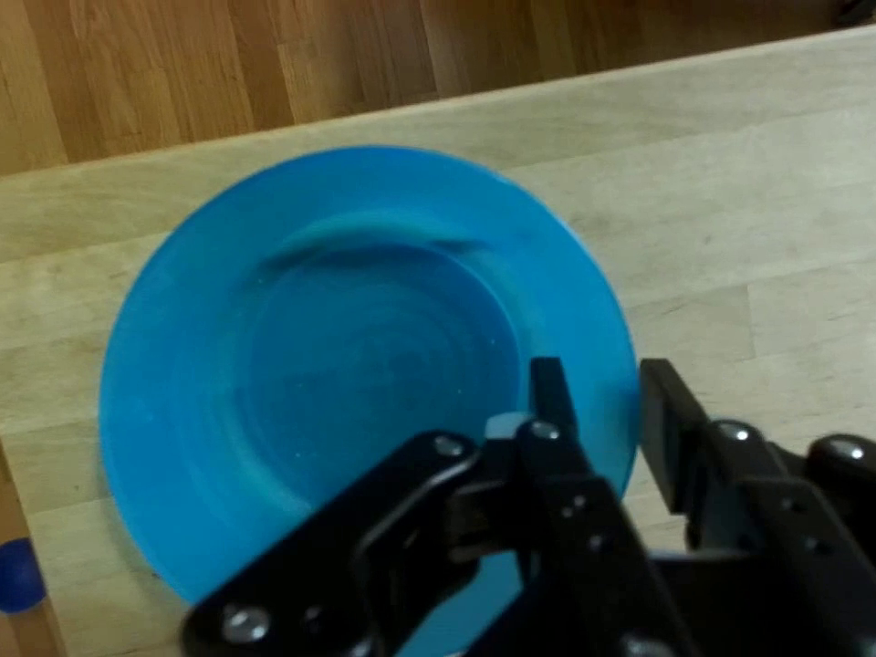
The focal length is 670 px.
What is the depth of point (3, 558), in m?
0.76
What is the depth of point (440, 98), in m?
1.06
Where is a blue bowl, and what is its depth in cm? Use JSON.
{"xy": [352, 297], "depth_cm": 19.2}
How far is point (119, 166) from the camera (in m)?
0.18
